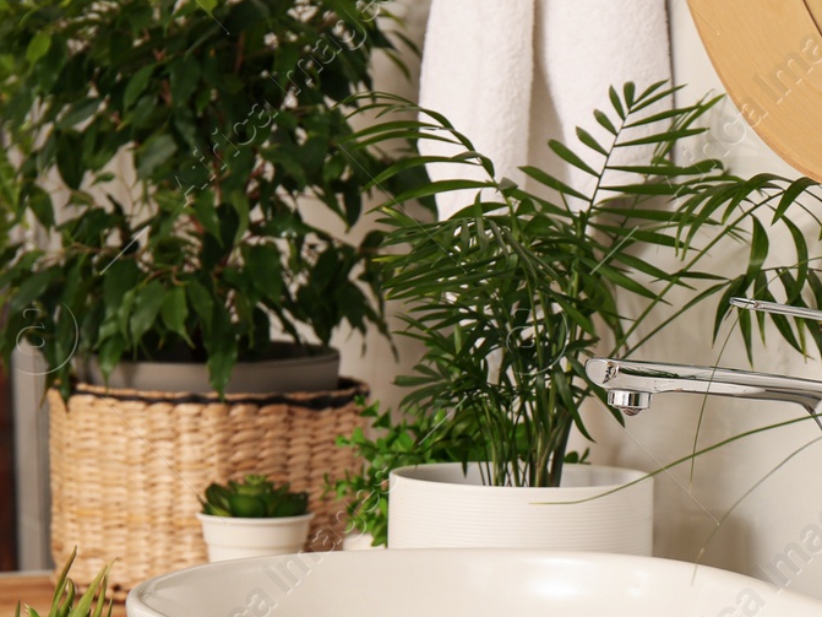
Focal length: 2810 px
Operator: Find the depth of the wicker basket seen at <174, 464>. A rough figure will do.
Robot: roughly 209 cm
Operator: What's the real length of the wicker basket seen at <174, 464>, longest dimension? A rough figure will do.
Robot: roughly 24 cm
